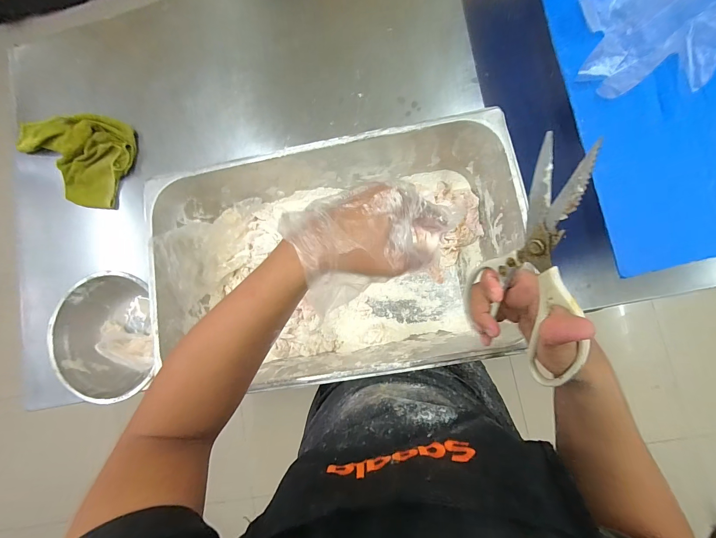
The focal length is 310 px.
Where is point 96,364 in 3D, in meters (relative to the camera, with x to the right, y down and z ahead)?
(-0.457, 0.166, 0.541)

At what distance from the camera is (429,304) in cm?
53.0

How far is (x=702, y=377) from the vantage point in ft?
4.13

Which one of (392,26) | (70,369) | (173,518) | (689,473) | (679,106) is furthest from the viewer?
(689,473)

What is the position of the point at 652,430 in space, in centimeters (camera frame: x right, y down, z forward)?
(117.8, 64.8, 124.3)

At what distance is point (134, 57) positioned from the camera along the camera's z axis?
63.8 centimetres

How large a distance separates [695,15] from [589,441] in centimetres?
48.4

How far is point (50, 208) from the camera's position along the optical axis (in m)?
0.66

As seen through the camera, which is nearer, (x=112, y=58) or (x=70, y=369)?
(x=70, y=369)

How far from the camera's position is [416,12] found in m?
0.59

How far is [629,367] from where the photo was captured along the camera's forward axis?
1.27 m

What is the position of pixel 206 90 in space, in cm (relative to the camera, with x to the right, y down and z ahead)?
(-29.8, -35.1, 61.1)

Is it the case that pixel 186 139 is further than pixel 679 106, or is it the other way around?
pixel 186 139

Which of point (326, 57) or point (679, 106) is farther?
point (326, 57)

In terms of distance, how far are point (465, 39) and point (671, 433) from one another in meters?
1.62

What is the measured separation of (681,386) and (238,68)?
1899mm

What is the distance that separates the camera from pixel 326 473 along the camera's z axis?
0.811ft

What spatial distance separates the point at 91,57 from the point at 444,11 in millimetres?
710

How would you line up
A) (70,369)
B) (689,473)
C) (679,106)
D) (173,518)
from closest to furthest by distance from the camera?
(173,518), (679,106), (70,369), (689,473)

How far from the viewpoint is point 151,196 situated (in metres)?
0.45

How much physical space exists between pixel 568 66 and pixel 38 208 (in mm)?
971

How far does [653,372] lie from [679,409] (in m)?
0.17

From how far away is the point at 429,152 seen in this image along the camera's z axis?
48.5 cm
